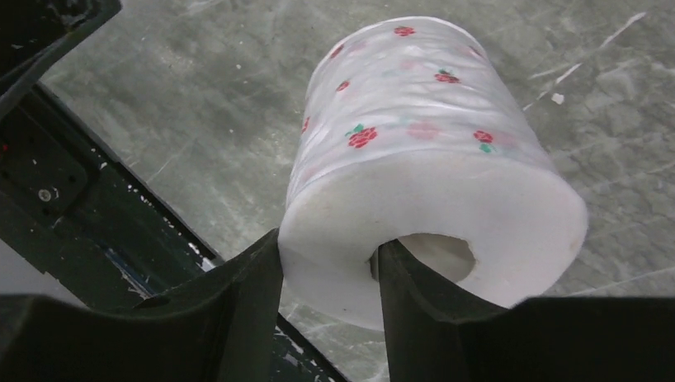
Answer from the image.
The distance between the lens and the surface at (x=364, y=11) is 22.4 centimetres.
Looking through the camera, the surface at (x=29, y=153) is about 27.3 centimetres away.
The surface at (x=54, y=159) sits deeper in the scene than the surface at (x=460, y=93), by 15.0 centimetres.
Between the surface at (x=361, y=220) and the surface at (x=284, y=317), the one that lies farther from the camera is the surface at (x=284, y=317).
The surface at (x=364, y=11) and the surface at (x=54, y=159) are 25.2 centimetres apart.
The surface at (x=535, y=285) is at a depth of 13.2 centimetres.
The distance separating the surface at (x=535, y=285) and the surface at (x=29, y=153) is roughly 34.5 centimetres.
